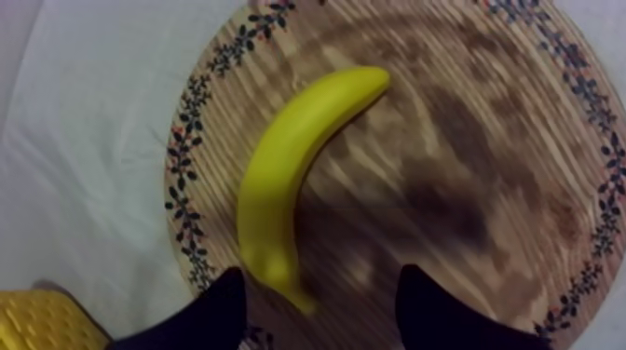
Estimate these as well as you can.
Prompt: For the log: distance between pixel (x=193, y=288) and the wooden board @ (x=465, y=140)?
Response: 0.220 metres

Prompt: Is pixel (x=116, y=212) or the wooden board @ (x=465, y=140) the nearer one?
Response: The wooden board @ (x=465, y=140)

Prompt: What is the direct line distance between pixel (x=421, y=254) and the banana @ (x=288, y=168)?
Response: 0.101 metres

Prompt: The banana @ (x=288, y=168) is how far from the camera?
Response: 0.218 metres

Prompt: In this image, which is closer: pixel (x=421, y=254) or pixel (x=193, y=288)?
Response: Pixel (x=421, y=254)

